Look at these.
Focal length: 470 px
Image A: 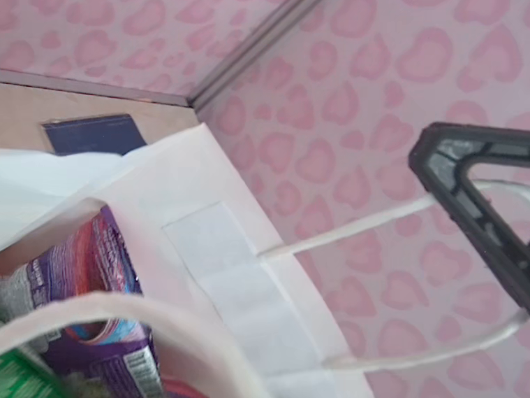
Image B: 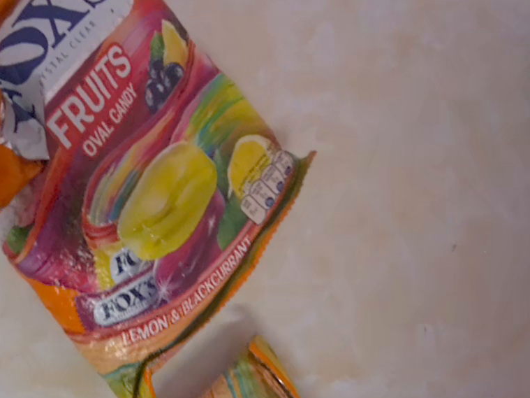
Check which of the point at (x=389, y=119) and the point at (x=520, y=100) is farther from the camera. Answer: point at (x=520, y=100)
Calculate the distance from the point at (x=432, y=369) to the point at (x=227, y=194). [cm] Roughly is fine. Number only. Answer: 16
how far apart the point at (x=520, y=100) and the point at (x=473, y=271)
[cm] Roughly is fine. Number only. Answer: 10
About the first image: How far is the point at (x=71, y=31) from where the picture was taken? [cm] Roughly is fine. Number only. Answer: 65
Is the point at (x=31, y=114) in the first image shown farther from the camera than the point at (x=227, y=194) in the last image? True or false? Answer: true
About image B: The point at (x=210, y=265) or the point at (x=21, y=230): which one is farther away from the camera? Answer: point at (x=210, y=265)
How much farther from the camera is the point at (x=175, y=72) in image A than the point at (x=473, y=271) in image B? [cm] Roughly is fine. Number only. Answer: 58
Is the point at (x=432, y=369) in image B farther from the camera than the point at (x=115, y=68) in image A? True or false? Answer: false
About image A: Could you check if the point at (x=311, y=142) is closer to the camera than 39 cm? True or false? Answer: false
